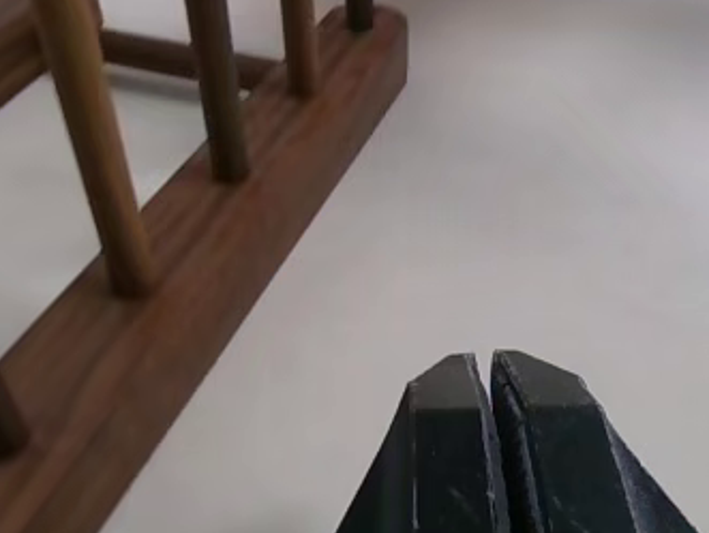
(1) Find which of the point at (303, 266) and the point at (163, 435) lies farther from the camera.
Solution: The point at (303, 266)
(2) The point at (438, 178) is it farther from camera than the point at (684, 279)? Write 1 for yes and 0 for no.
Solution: 1
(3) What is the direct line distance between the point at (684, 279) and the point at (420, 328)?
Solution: 59 mm
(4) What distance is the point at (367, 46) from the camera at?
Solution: 226 mm
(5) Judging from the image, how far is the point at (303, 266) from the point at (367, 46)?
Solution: 71 mm
